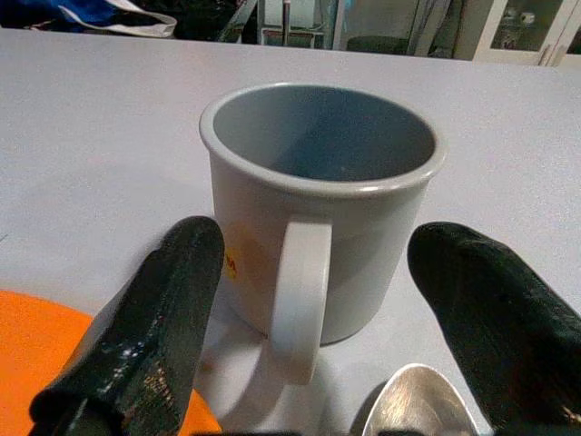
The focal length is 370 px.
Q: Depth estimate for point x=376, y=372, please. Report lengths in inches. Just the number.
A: 5.4
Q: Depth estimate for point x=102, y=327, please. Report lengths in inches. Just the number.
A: 2.4
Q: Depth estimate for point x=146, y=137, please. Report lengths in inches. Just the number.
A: 10.8
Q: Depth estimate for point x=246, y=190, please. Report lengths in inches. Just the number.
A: 4.3
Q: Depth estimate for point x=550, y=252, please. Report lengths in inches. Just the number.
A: 8.0
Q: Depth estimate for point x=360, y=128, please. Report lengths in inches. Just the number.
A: 6.3
